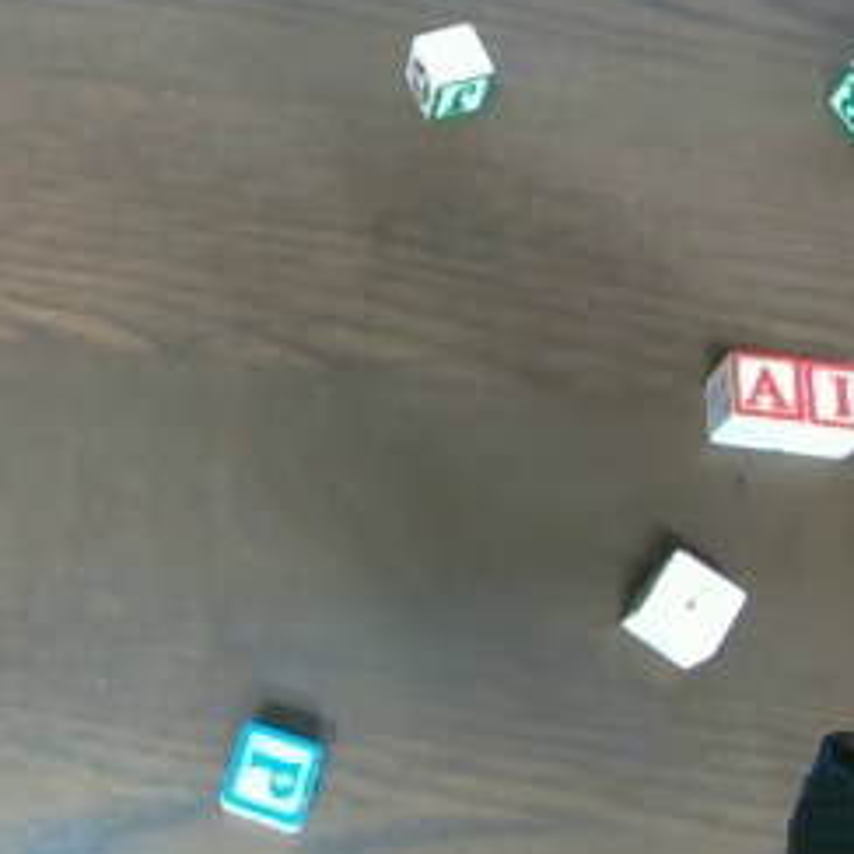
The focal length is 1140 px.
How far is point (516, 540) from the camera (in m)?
0.470
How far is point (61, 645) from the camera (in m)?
0.450
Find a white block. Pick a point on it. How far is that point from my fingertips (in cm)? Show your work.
Where the fingertips would meet: at (249, 788), depth ≈ 9.5 cm
White block: at (684, 610), depth ≈ 43.0 cm
Ahead = object depth - fingertip depth = 43.0 - 9.5 = 33.5 cm
Right of the fingertips ≈ 16.1 cm
Down from the fingertips ≈ 5.1 cm
Total distance = sqrt(ahead^2 + right^2 + down^2) = sqrt(33.5^2 + 16.1^2 + 5.1^2) = 37.5 cm
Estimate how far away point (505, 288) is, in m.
0.518
